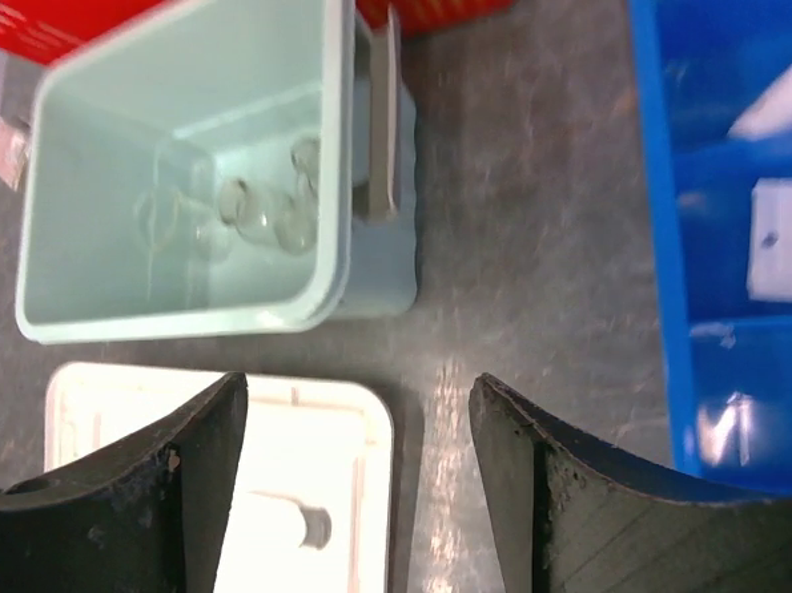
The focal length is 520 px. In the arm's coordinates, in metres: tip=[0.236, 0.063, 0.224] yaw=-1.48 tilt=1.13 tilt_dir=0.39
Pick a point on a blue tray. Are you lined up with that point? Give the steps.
Blue tray: at (707, 56)
Spot straight below the gripper: (537, 391)
Gap right in the image ≈ 0.110 m
Gap up in the image ≈ 0.187 m
Image right, in the arm's axes = (cos(yaw), sin(yaw)) = (cos(-1.48), sin(-1.48)) = (0.091, -0.996)
Image up, in the arm's axes = (-sin(yaw), cos(yaw)) = (0.996, 0.091)
Move = gap right · image right + gap up · image up = 0.110 · (0.091, -0.996) + 0.187 · (0.996, 0.091) = (0.196, -0.093) m
Goal = tip + move = (0.236, 0.063) + (0.196, -0.093) = (0.432, -0.030) m
Length of the move = √(0.196² + (-0.093)²) = 0.217 m
Lined up (within 0.02 m)? 0.217 ≥ 0.02, so no
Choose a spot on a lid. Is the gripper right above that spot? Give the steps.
Lid: at (308, 528)
Spot straight below the gripper: (537, 391)
Gap right in the image ≈ -0.180 m
Gap up in the image ≈ -0.103 m
Image right, in the arm's axes = (cos(yaw), sin(yaw)) = (cos(-1.48), sin(-1.48)) = (0.091, -0.996)
Image up, in the arm's axes = (-sin(yaw), cos(yaw)) = (0.996, 0.091)
Move = gap right · image right + gap up · image up = -0.180 · (0.091, -0.996) + (-0.103) · (0.996, 0.091) = (-0.119, 0.170) m
Goal = tip + move = (0.236, 0.063) + (-0.119, 0.170) = (0.117, 0.233) m
Length of the move = √((-0.119)² + 0.170²) = 0.208 m
Lined up (within 0.02 m)? 0.208 ≥ 0.02, so no
